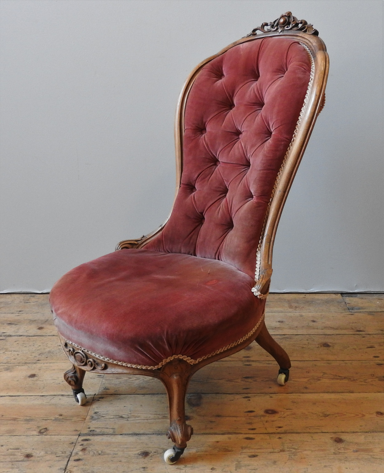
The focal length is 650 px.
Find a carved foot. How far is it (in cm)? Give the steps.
Position in the image: (76, 383)
Endpoints: (72, 364), (82, 405)
Apparent size = sqrt((82 - 72)**2 + (405 - 364)**2) = 42 px
True size ~ 10.4 cm
Depth = focal length * true size / apparent size = 650 * 10.4 / 42 = 161.0 cm
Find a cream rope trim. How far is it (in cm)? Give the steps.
Position in the image: (280, 173)
Endpoints: (253, 292), (308, 48)
Apparent size = sqrt((308 - 253)**2 + (292 - 48)**2) = 250 px
True size ~ 59.1 cm
Depth = focal length * true size / apparent size = 650 * 59.1 / 250 = 153.7 cm
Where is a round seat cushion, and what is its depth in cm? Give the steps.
Position in the image: (154, 307)
Endpoints: (51, 307), (262, 307)
Apparent size = 262 - 51 = 211 px
True size ~ 45.6 cm
Depth = focal length * true size / apparent size = 650 * 45.6 / 211 = 140.5 cm
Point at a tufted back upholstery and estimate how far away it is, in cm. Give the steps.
Position in the image: (236, 148)
Endpoints: (200, 256), (271, 39)
Apparent size = sqrt((271 - 200)**2 + (256 - 39)**2) = 228 px
True size ~ 59.3 cm
Depth = focal length * true size / apparent size = 650 * 59.3 / 228 = 169.1 cm
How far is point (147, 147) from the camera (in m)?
2.115
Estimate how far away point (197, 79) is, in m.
1.758
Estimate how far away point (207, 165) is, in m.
1.748
